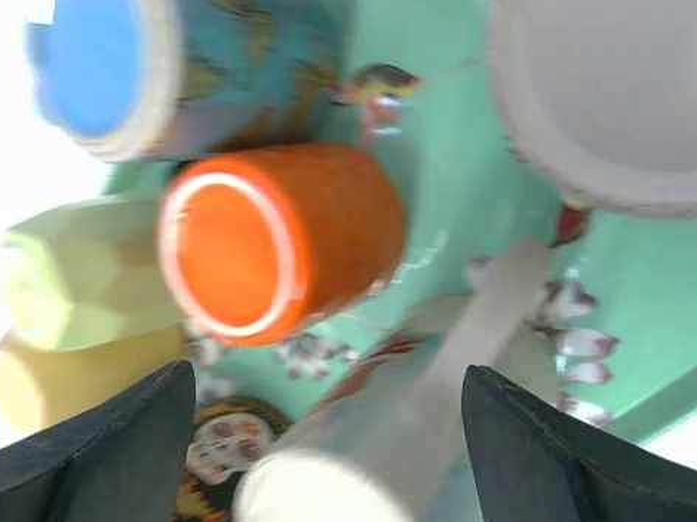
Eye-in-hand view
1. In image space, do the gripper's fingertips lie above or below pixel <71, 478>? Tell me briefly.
In the image, the gripper's fingertips are above pixel <71, 478>.
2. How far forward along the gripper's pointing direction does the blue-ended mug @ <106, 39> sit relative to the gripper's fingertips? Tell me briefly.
Roughly 122 mm ahead of the tips.
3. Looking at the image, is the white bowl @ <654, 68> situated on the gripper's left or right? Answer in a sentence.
That's right.
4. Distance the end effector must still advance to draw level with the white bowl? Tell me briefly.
Around 21 mm to go.
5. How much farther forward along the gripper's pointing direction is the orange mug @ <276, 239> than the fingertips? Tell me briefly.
About 84 mm.
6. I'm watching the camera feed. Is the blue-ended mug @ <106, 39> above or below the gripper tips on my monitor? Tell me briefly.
The blue-ended mug @ <106, 39> appears above the gripper tips in the image.
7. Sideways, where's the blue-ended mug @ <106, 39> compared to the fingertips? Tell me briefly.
80 mm left to line up with the blue-ended mug @ <106, 39>.
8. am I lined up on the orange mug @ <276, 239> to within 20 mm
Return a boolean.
False
